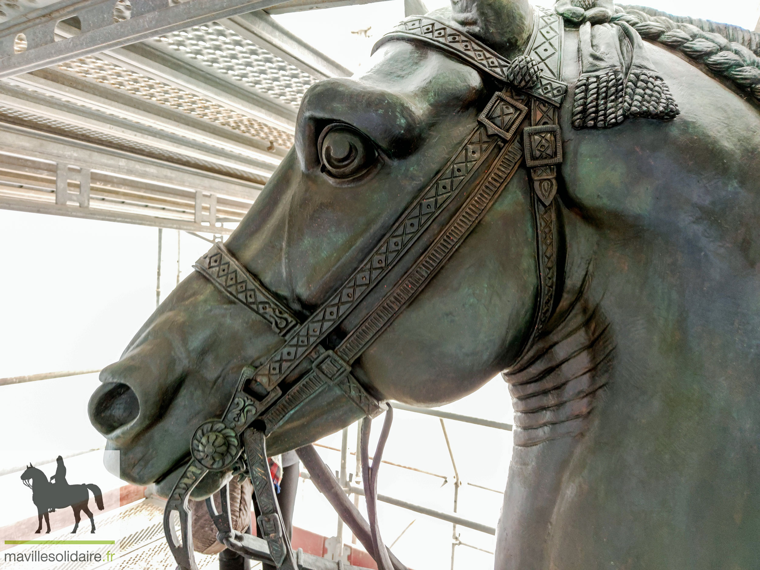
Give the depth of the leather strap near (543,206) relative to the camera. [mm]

The camera sees the leather strap near (543,206) at a depth of 1050 mm.

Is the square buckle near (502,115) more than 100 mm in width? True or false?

false

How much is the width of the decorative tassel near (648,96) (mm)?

Width-wise, the decorative tassel near (648,96) comes in at 96 mm.

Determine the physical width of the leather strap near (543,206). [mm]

For the leather strap near (543,206), the width is 39 mm.

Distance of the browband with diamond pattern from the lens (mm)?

The range from the camera to the browband with diamond pattern is 1085 mm.

